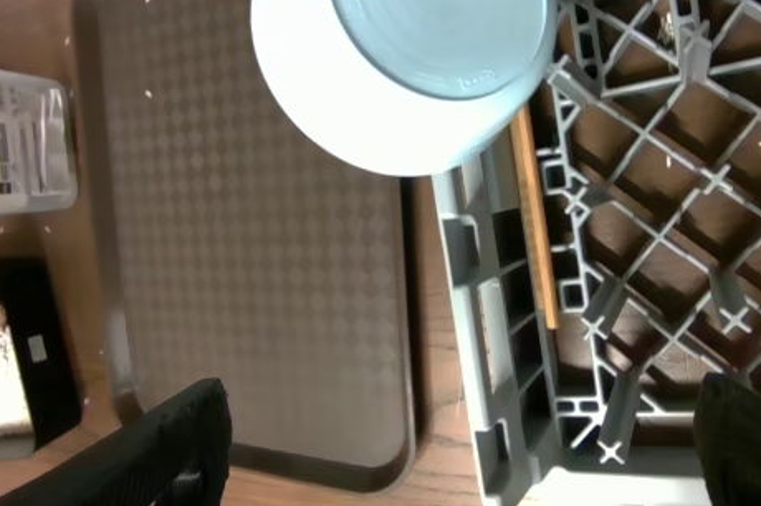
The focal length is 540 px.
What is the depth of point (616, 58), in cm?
27.9
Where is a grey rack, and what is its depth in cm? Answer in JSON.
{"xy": [546, 425], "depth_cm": 30.1}
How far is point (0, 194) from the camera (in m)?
0.416
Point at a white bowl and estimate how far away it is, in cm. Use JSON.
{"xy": [404, 15], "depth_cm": 17.6}
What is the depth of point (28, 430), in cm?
51.9
